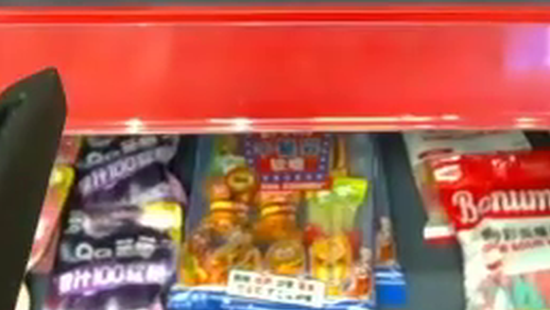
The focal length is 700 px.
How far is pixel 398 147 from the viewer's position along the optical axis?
0.638 meters

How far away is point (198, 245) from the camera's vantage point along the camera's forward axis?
0.554 metres

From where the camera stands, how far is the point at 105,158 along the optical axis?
625 millimetres

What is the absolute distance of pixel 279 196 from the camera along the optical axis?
1.868 ft

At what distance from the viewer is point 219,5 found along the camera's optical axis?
20.1cm

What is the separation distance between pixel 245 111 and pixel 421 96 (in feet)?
0.179

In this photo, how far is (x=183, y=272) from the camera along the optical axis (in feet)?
1.789

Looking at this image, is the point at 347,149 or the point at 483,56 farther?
the point at 347,149

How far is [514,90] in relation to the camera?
21.3cm

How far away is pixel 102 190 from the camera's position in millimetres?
604

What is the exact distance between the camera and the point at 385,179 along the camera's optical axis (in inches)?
24.19

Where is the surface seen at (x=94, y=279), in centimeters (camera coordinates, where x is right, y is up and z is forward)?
(-14.3, -9.8, 55.9)

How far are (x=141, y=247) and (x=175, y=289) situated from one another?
5.0cm

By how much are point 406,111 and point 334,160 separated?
1.237 ft

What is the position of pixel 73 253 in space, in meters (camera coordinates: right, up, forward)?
(-0.164, -0.080, 0.571)

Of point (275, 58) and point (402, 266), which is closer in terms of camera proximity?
point (275, 58)

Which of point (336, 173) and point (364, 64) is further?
point (336, 173)

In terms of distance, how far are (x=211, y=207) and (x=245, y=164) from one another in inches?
1.85

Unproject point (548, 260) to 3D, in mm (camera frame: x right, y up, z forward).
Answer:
(219, -84, 553)

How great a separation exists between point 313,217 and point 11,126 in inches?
18.25

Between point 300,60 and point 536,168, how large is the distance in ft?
1.470
